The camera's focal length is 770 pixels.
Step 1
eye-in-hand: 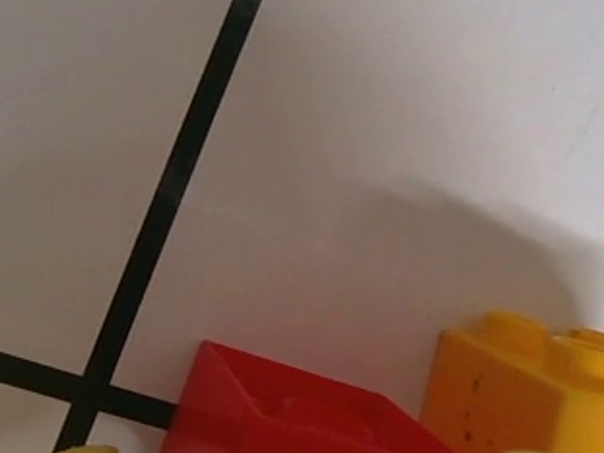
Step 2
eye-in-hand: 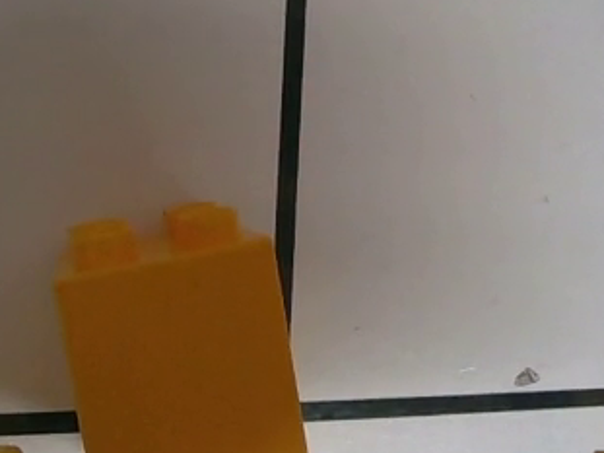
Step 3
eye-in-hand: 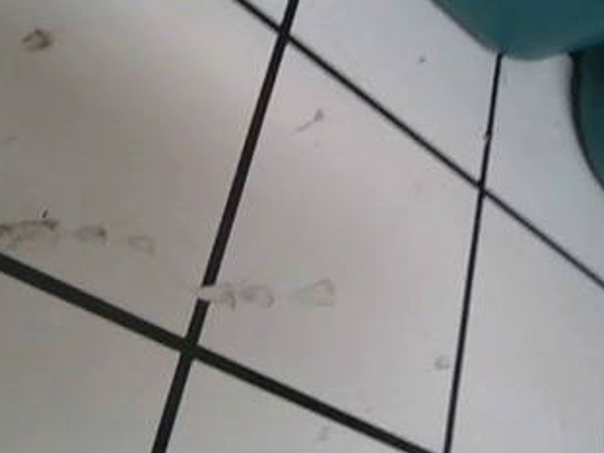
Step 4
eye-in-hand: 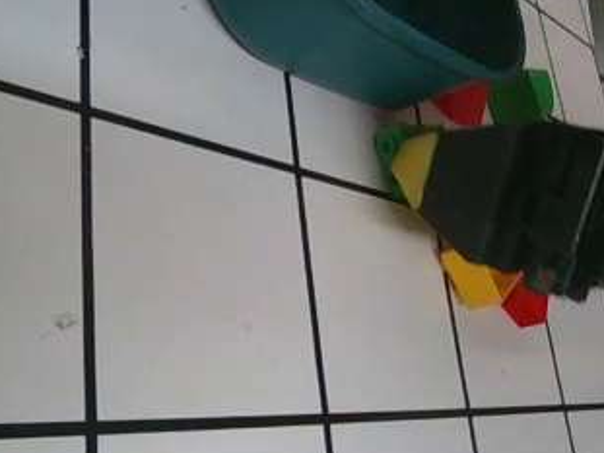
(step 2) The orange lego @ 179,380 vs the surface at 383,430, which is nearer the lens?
The orange lego @ 179,380.

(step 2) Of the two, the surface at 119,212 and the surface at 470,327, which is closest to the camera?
The surface at 119,212.

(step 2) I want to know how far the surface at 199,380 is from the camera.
Approximately 4 in.

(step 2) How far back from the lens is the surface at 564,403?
Approximately 7 in.

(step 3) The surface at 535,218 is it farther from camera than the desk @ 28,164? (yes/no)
Yes.

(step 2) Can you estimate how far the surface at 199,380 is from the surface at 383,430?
Approximately 2 in.

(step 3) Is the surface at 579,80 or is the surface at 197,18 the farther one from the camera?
The surface at 579,80.

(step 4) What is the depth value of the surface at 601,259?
Approximately 12 in.

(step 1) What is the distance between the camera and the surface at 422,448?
Approximately 4 in.

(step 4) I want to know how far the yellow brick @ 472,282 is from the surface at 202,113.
Approximately 6 in.

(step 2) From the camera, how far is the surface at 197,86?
Approximately 5 in.

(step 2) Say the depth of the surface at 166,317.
Approximately 4 in.

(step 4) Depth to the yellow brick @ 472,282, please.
Approximately 15 in.

